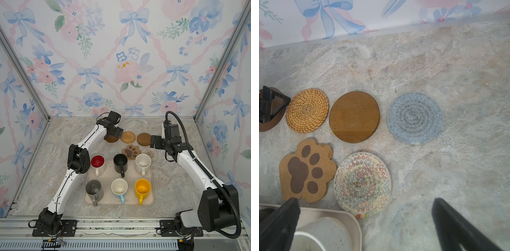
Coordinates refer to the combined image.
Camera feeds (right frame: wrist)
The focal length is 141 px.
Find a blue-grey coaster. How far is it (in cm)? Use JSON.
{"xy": [415, 118], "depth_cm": 27.6}
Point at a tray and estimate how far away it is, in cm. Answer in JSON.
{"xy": [317, 211], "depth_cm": 25.9}
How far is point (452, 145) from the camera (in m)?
0.255
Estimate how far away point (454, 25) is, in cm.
33.7
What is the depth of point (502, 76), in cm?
27.7
